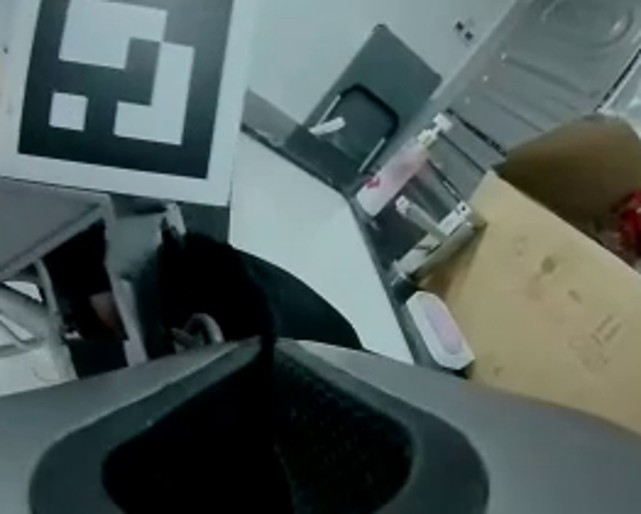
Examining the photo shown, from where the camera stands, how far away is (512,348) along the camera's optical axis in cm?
51.0

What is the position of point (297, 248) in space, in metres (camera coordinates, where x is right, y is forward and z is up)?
(-0.031, 0.504, 0.011)

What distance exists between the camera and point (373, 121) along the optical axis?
2472mm

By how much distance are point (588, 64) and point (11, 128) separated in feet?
3.76

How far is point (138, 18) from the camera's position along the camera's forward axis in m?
0.07

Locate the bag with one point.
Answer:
(221,304)

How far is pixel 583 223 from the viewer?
2.579 ft

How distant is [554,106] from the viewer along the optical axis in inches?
33.25

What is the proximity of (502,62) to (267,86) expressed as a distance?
1.64 m

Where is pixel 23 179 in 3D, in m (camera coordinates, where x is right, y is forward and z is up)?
(-0.075, 0.075, 0.016)

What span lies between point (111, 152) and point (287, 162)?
666 millimetres

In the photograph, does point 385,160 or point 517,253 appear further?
point 385,160

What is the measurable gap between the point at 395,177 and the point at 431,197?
1.340ft

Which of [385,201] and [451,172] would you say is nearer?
[385,201]

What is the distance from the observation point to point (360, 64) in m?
2.21

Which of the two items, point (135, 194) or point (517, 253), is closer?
point (135, 194)

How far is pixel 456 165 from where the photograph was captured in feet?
3.57

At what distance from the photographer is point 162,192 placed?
0.282 feet
